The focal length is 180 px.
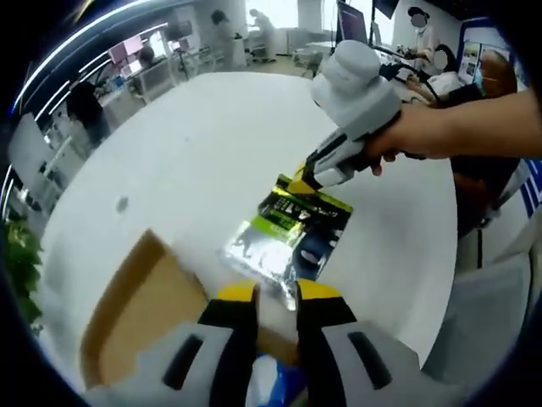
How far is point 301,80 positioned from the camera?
0.547 m

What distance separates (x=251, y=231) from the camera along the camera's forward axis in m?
0.235

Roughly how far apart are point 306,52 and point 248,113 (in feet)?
6.847

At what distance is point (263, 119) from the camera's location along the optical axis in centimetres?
38.7

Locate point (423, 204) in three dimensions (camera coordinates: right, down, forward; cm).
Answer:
(25.6, 0.5, 23.9)

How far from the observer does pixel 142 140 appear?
407mm

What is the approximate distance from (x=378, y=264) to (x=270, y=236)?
14.9cm

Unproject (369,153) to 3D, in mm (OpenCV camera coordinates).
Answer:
(91, -48, 156)

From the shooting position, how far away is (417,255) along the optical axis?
19.5cm

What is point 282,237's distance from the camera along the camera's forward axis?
0.226 meters

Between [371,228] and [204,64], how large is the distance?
362.2 cm

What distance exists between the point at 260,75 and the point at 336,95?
0.645 m

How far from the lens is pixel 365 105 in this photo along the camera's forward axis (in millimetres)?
120

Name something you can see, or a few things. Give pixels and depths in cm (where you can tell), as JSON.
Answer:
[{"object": "box", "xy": [140, 318]}, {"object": "sachet", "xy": [288, 232], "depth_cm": 22.9}]

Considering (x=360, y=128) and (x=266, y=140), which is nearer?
(x=360, y=128)

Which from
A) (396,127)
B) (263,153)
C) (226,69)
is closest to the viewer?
(396,127)

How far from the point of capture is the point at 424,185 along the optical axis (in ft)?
0.858

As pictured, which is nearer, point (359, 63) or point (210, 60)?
point (359, 63)
